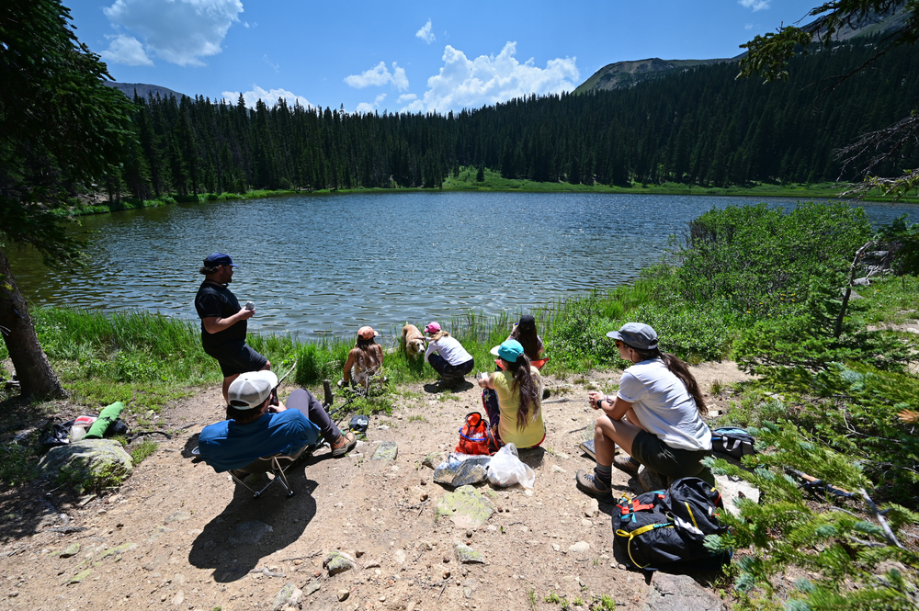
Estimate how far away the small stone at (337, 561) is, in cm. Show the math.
Endpoints: (323, 566), (350, 556)
True size ≈ 25.5 cm
Size in the image = √((350 - 323)² + (566 - 556)²) = 29 px
Focal length ≈ 400 px
Depth = focal length × true size / size in the image = 400 × 25.5 / 29 = 351.7 cm
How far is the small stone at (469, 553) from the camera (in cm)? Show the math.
Endpoints: (453, 546), (485, 563)
True size ≈ 32.4 cm
Size in the image = √((485 - 453)² + (563 - 546)²) = 36 px
Depth = focal length × true size / size in the image = 400 × 32.4 / 36 = 360.0 cm
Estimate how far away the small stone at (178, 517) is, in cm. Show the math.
Endpoints: (164, 520), (190, 514)
True size ≈ 29.9 cm
Size in the image = √((190 - 164)² + (520 - 514)²) = 27 px
Depth = focal length × true size / size in the image = 400 × 29.9 / 27 = 443.0 cm
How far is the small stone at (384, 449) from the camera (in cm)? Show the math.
Endpoints: (372, 455), (396, 455)
True size ≈ 33.1 cm
Size in the image = 396 - 372 = 24 px
Depth = focal length × true size / size in the image = 400 × 33.1 / 24 = 551.7 cm
